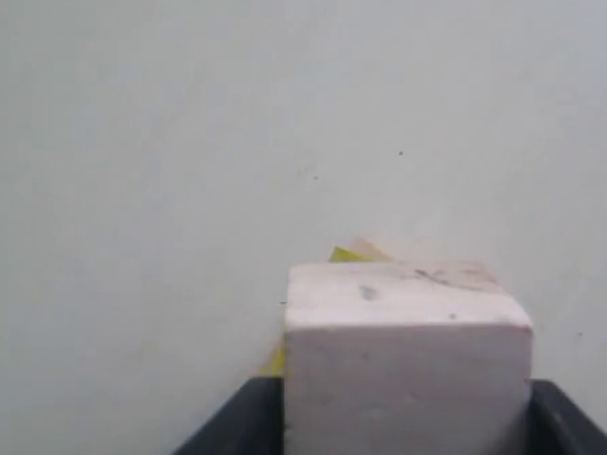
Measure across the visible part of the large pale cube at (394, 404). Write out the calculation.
Actual size ≈ 3.8 cm
Edge pixels: (285, 404), (525, 404)
Size in the image = 525 - 285 = 240 px
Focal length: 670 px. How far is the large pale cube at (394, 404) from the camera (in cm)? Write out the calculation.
Distance from the camera = focal length × actual size / size in the image = 670 × 3.8 / 240 = 10.6 cm
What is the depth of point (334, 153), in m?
0.37
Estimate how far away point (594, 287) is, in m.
0.37
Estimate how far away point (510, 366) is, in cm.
10.7
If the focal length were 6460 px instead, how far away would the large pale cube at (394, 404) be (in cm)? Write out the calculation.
Distance from the camera = focal length × actual size / size in the image = 6460 × 3.8 / 240 = 102.3 cm
